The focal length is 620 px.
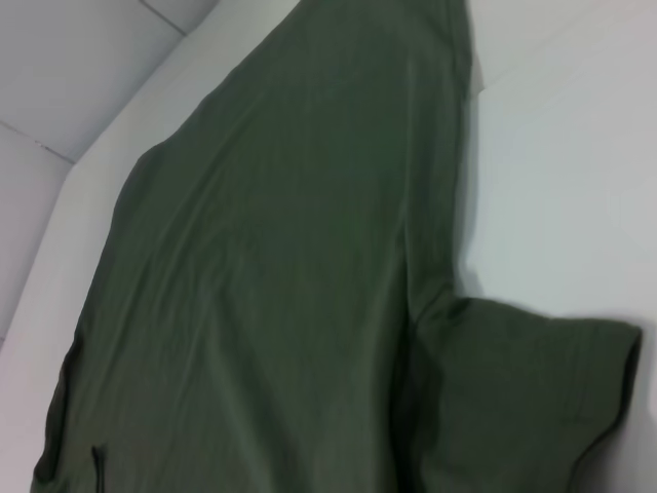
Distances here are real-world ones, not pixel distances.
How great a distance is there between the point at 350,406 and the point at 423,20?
275 mm

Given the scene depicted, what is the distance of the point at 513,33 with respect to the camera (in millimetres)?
352

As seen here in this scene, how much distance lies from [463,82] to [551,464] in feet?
0.743

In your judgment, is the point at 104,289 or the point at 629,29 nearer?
the point at 629,29

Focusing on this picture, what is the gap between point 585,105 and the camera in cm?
28.7

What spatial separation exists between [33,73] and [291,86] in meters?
0.671

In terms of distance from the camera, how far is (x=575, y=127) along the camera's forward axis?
28.5cm

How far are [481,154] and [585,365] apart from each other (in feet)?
0.443

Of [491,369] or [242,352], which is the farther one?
[242,352]

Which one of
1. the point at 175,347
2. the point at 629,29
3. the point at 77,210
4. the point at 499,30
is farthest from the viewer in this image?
the point at 77,210

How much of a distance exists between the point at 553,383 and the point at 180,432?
0.880 ft

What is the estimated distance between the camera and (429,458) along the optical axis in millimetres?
252

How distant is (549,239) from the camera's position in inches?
10.47

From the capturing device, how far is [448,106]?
1.190 feet

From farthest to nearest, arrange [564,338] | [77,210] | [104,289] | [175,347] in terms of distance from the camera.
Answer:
[77,210], [104,289], [175,347], [564,338]

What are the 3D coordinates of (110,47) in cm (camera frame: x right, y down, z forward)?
(-35.3, -31.8, 99.0)

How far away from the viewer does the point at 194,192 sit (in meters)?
0.613

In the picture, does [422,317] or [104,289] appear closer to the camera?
[422,317]

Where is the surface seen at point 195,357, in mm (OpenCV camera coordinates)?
(-99, 78, 447)

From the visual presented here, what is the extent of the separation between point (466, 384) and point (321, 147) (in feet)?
0.813

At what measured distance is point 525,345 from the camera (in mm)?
248

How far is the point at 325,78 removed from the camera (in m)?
0.511

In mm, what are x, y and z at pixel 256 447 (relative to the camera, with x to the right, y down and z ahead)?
(-43, 108, 341)
